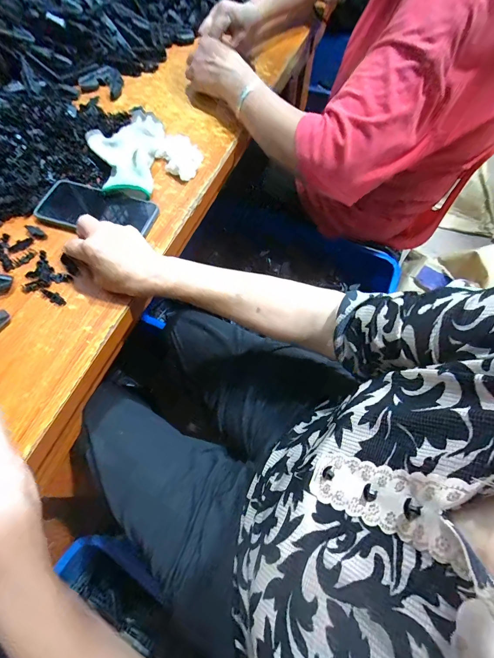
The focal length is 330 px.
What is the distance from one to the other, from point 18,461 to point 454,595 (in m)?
0.295

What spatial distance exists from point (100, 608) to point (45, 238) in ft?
2.129

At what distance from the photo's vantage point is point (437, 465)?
0.197 metres

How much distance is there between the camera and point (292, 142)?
488mm

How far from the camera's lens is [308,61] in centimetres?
88.6

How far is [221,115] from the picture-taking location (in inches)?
23.61

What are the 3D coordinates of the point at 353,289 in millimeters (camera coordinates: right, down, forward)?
(300, -112, 928)

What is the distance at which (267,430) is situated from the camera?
0.435 m

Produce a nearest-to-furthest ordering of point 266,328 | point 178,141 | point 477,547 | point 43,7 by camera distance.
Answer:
point 477,547 < point 266,328 < point 178,141 < point 43,7

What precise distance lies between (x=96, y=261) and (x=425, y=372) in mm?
353

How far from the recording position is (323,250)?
86.3cm

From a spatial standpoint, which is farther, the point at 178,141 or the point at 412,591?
the point at 178,141

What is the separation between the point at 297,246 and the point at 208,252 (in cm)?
27.5

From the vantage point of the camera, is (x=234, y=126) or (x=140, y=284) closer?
(x=140, y=284)

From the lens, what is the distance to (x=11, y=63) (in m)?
0.602

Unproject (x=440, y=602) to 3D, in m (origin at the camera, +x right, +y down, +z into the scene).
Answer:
(0.092, 0.131, 0.156)

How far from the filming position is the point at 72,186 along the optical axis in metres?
0.505

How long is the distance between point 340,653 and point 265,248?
33.25 inches

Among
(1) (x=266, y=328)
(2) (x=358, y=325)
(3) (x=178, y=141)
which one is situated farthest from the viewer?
(3) (x=178, y=141)

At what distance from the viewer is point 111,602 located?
597 mm

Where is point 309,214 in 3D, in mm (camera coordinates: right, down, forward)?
(158, -289, 828)

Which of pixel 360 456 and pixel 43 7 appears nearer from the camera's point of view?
pixel 360 456

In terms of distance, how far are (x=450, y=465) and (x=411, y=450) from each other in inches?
1.27
